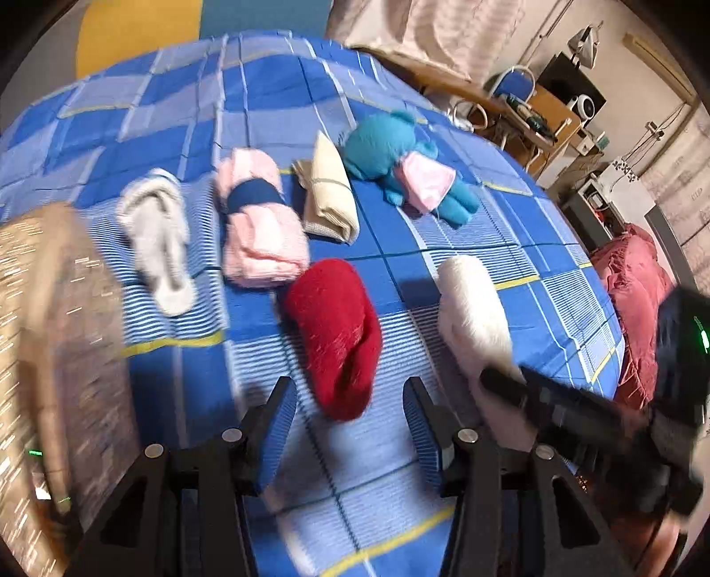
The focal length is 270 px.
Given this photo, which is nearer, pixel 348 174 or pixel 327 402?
pixel 327 402

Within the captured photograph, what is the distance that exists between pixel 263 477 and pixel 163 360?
11.2 centimetres

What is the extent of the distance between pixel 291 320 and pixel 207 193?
13.6cm

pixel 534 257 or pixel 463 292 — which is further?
pixel 534 257

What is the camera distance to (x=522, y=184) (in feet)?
1.313

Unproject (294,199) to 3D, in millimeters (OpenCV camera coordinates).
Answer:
(-47, -96, 220)

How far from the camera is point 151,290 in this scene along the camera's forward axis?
0.148 meters

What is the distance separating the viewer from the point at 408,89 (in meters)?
0.478

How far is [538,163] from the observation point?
4.470ft

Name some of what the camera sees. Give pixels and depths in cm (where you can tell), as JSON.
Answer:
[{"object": "blue checked bed sheet", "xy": [466, 240], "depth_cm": 26.1}, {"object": "woven basket", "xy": [58, 337]}, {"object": "fuzzy red sock roll", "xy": [337, 329], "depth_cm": 14.3}]

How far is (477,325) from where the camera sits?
0.536ft

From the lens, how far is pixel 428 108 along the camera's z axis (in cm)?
46.3

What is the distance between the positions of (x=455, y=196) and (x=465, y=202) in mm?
12

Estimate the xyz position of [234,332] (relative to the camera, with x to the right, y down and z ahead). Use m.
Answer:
(-0.070, 0.014, 0.157)

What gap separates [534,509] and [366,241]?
0.211 meters

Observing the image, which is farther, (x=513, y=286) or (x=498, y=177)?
(x=498, y=177)

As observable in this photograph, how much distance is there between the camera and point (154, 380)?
0.129 metres

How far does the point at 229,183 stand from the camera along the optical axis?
170 millimetres
